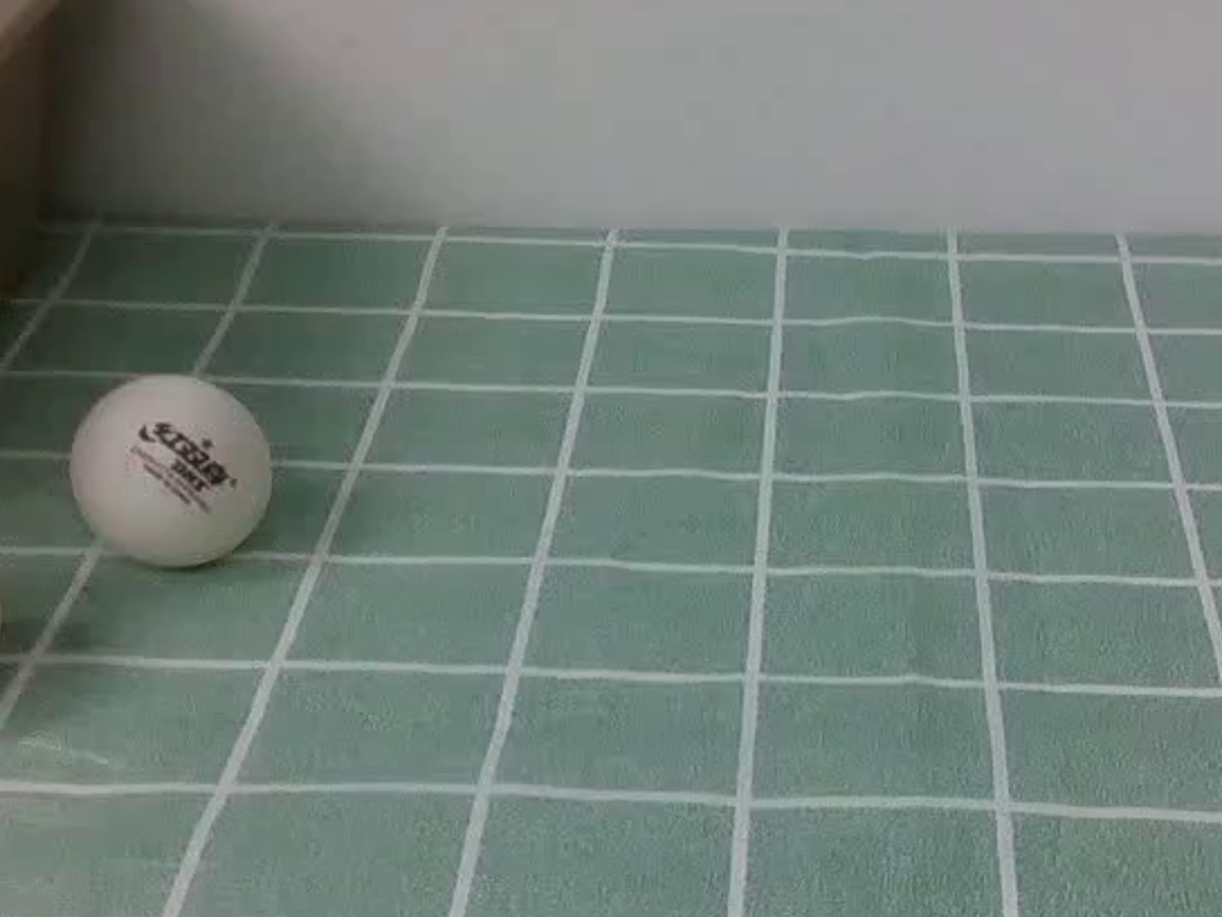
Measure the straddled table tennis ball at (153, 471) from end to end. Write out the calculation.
Real size ≈ 3.9 cm
Opposite edges: (70, 471), (270, 471)
Size in the image = 270 - 70 = 200 px
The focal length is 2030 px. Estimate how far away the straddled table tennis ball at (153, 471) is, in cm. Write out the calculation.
Distance from the camera = focal length * real size / size in the image = 2030 * 3.9 / 200 = 39.6 cm
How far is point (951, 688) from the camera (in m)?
0.407
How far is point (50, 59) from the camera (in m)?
0.537
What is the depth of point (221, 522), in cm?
42.2
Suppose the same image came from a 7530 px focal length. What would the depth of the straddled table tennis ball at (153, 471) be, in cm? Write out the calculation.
Distance from the camera = focal length * real size / size in the image = 7530 * 3.9 / 200 = 146.8 cm
